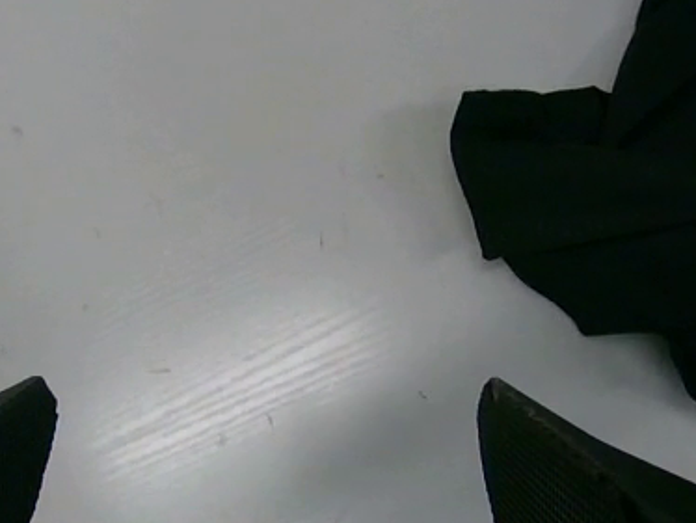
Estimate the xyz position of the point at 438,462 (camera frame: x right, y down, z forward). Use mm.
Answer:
(48, 108, 392)

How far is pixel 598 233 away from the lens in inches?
14.83

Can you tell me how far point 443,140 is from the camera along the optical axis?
42.3 cm

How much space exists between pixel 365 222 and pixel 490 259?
71 mm

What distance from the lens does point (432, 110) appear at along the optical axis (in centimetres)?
42.6

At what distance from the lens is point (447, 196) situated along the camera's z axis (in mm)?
417

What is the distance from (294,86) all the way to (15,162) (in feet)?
0.561

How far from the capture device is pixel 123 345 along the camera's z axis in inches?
15.88

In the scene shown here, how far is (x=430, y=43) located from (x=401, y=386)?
0.644ft

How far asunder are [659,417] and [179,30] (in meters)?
0.347

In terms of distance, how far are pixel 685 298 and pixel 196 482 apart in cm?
27.0

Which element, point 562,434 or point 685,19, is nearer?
point 562,434

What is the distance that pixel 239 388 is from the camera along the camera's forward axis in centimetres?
39.9

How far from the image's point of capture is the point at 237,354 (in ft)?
1.320

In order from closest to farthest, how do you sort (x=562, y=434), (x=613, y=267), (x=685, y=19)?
(x=562, y=434)
(x=613, y=267)
(x=685, y=19)

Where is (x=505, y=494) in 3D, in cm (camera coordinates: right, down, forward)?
(2.7, 4.1, 12.8)

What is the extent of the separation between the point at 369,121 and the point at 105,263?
0.563ft

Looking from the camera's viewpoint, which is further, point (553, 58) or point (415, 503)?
point (553, 58)

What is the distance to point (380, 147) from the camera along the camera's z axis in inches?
16.62

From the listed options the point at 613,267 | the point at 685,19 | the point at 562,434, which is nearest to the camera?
the point at 562,434

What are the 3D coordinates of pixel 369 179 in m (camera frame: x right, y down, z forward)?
(0.011, -0.046, 0.419)

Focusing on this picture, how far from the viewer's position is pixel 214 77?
43.0 cm
